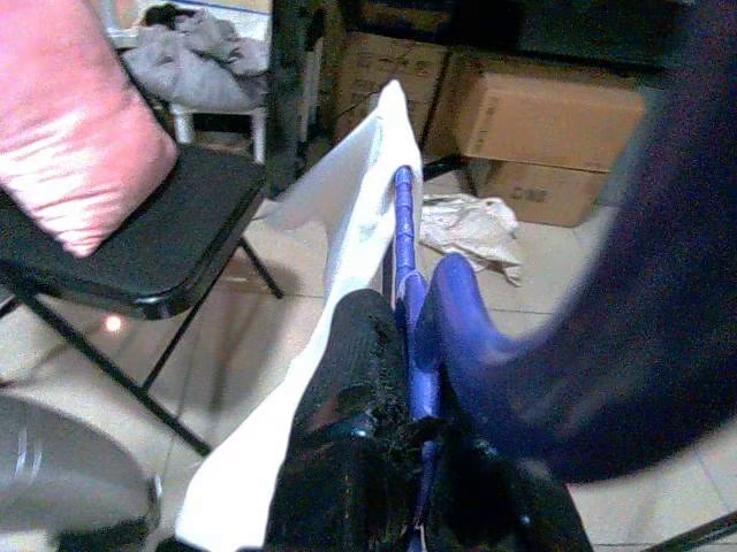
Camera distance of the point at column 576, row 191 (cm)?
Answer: 133.1 cm
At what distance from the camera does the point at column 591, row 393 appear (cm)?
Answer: 6.5 cm
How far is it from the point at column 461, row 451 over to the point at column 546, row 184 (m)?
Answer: 1.376 m
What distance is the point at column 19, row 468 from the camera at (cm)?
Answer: 34.6 cm
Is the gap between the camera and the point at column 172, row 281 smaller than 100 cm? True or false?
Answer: true
